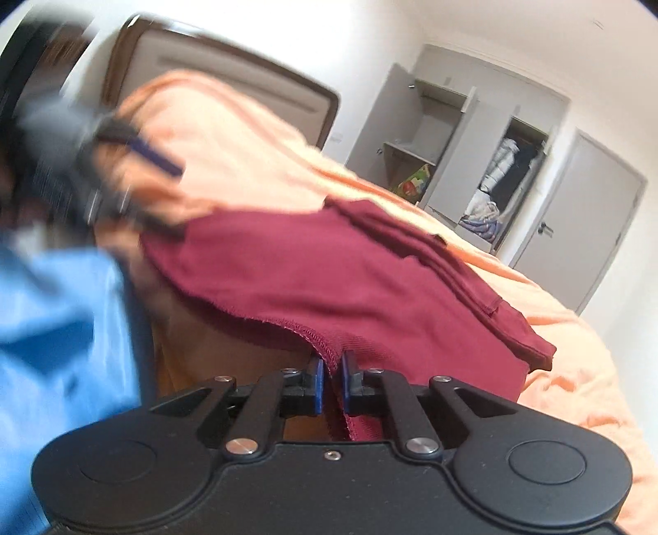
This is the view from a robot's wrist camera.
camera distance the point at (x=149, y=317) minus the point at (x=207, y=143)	-7.3 inches
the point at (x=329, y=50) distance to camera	80.8 inches
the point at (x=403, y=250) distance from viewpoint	18.6 inches
